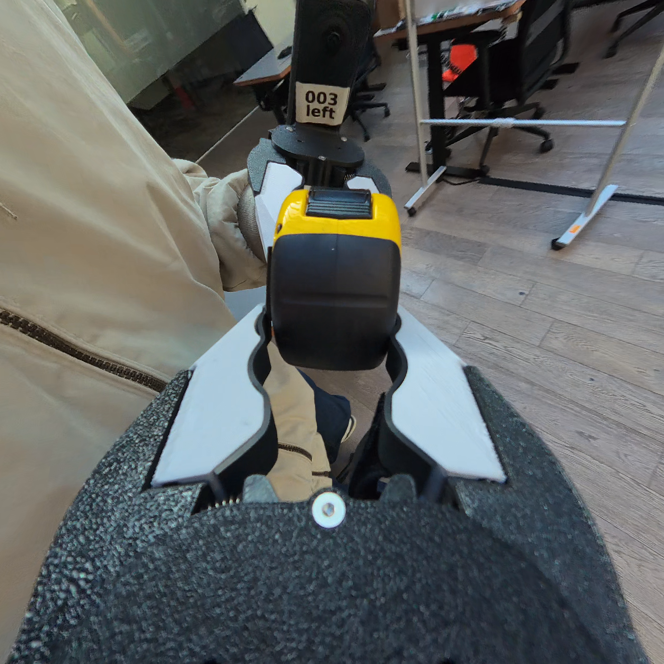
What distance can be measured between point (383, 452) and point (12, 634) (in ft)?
0.658

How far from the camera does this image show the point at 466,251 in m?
1.625

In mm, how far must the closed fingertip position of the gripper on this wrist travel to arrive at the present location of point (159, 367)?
152

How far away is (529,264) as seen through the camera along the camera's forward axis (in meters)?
1.442

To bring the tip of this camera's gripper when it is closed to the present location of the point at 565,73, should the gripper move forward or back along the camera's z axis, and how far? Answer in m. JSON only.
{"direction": "forward", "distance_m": 1.930}

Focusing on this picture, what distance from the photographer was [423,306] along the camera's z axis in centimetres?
154.8

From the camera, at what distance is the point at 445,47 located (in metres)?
2.115

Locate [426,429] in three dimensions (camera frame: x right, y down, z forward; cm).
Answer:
(2.4, 2.5, 7.1)

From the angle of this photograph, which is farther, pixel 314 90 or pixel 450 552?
pixel 314 90

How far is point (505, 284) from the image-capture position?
1435mm

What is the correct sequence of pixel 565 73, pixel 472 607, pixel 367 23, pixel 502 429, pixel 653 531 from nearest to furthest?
pixel 472 607, pixel 502 429, pixel 367 23, pixel 653 531, pixel 565 73

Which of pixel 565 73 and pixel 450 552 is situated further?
pixel 565 73

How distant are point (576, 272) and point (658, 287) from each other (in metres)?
0.278

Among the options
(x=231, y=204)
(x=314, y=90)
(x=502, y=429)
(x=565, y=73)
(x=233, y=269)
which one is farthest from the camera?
(x=565, y=73)

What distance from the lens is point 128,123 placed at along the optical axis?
0.810 ft

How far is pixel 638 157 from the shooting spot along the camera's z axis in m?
1.515

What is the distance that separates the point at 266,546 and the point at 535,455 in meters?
0.062

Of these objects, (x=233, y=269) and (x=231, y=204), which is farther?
(x=233, y=269)

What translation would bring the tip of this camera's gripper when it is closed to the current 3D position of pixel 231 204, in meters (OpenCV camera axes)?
(-0.114, -0.130, 0.165)

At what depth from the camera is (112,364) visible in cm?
19.4

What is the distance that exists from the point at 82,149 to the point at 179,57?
526.6 centimetres

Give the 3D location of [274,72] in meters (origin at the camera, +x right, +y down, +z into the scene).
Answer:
(-0.478, -2.157, 2.312)

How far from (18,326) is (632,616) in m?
1.454

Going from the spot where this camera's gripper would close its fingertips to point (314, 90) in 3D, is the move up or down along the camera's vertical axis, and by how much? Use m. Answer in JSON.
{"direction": "up", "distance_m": 0.159}

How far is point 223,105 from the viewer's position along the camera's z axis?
190.43 inches

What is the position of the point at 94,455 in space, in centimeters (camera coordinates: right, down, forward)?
(-14.4, 7.6, 17.0)

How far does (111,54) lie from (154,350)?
16.715ft
